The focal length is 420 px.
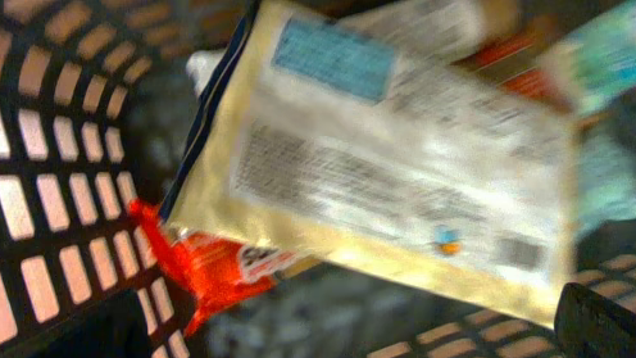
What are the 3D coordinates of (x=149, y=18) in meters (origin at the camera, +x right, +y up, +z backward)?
(-0.093, 0.089, -0.234)

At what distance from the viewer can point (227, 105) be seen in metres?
0.205

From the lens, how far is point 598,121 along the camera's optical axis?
285 mm

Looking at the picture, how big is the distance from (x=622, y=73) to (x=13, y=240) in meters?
0.331

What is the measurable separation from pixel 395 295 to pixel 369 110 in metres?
0.147

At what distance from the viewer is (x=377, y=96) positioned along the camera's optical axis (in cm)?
21.7

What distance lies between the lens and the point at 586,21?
0.920ft

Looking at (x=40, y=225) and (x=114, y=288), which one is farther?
(x=114, y=288)

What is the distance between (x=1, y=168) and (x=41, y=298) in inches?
2.23

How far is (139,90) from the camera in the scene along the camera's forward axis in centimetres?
28.9

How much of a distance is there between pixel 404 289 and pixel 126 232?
7.33 inches

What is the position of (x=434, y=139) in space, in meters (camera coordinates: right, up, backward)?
(0.063, 0.022, -0.220)

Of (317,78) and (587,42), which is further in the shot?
(587,42)

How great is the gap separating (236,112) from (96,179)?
0.101 m

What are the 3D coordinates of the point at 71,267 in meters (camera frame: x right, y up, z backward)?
(-0.115, -0.041, -0.205)

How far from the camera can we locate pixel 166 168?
0.984 ft

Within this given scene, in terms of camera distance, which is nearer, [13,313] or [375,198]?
[13,313]

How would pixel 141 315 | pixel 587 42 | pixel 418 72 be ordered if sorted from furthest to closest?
1. pixel 587 42
2. pixel 418 72
3. pixel 141 315

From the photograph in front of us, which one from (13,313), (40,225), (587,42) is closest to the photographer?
(13,313)

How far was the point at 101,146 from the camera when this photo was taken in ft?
0.855

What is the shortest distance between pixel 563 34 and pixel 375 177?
0.186 meters

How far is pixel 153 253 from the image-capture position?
27.4 centimetres

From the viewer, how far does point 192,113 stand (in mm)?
299
